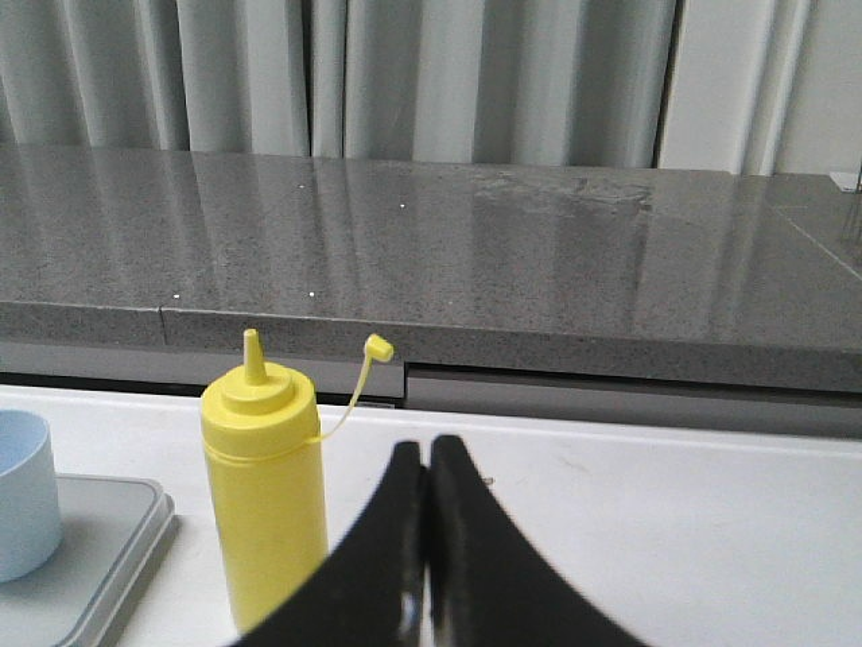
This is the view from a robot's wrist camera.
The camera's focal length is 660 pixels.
**How far off is the scale @ x=76, y=600 from the hand's fingertips?**
Around 372 mm, I'd say.

**the cup relative to the jaws, all three axes please**
Head 238 mm to the left, 191 mm down and 223 mm forward.

